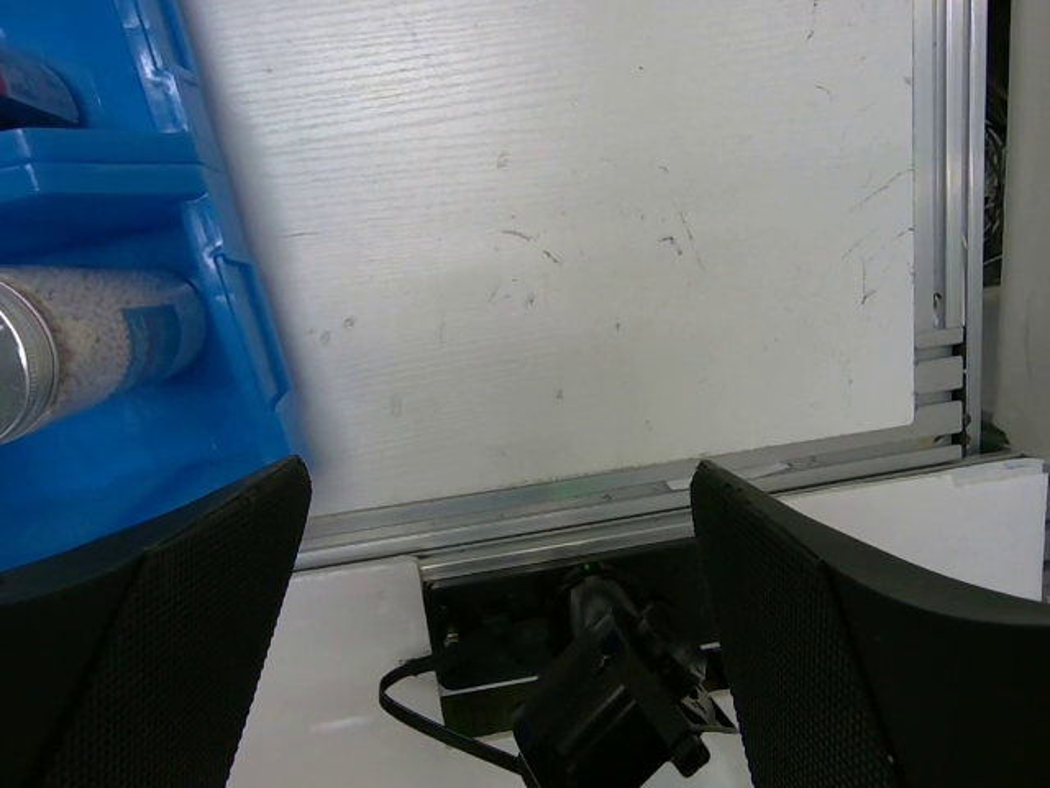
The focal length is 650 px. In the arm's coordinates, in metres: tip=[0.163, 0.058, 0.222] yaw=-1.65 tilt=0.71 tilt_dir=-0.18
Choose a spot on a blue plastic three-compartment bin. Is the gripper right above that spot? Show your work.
Blue plastic three-compartment bin: pixel (125, 189)
Spot straight below the gripper: (482, 363)
Offset right in the picture ≈ -0.138 m
Offset up in the picture ≈ 0.079 m
Picture right, in the arm's axes = (cos(yaw), sin(yaw)) = (cos(-1.65), sin(-1.65)) = (-0.079, -0.997)
Picture up, in the arm's axes = (-sin(yaw), cos(yaw)) = (0.997, -0.079)
Move = offset right × picture right + offset up × picture up = -0.138 × (-0.079, -0.997) + 0.079 × (0.997, -0.079) = (0.090, 0.131) m
Target = tip + move = (0.163, 0.058) + (0.090, 0.131) = (0.253, 0.189) m
Length of the move = √(0.090² + 0.131²) = 0.159 m
Lined up (within 0.02 m)? 0.159 ≥ 0.02, so no
